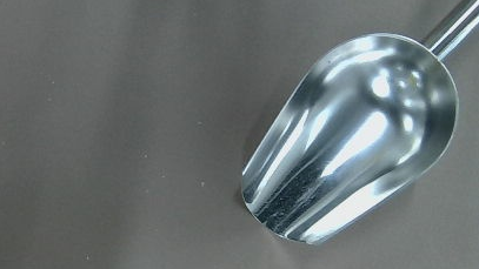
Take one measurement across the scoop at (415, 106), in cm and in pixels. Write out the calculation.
True size: about 8.7 cm
Endpoints: (367, 35), (444, 149)
Apparent size = sqrt((444 - 367)^2 + (149 - 35)^2) = 138 px
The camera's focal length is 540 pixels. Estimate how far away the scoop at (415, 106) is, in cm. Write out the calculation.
Depth = focal length * true size / apparent size = 540 * 8.7 / 138 = 34.0 cm
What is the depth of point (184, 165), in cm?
37.3
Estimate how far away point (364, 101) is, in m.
0.35
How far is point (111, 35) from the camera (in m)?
0.38
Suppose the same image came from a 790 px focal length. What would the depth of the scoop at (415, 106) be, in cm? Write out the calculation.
Depth = focal length * true size / apparent size = 790 * 8.7 / 138 = 49.8 cm
